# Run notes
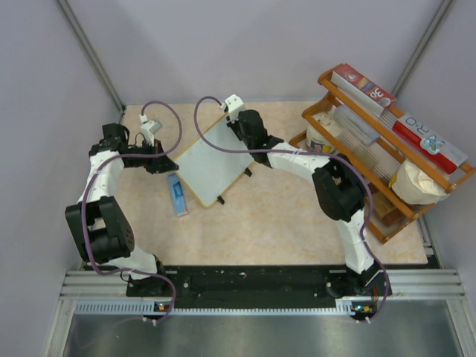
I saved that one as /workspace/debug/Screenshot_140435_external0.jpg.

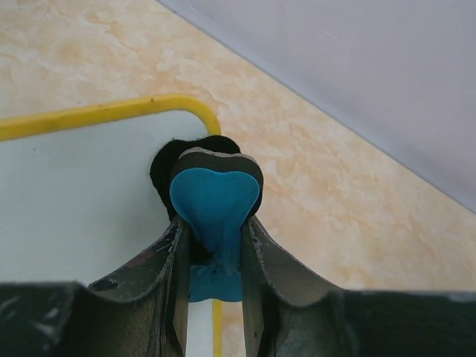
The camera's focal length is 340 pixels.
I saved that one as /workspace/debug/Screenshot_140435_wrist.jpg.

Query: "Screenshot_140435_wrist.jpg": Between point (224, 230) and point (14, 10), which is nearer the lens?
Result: point (224, 230)
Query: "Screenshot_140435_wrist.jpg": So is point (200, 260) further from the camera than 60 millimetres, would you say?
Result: yes
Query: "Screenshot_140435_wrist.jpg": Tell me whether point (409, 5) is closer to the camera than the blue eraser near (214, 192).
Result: no
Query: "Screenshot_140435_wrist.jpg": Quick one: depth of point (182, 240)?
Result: 112 millimetres
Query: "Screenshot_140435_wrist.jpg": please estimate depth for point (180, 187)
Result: 120 millimetres
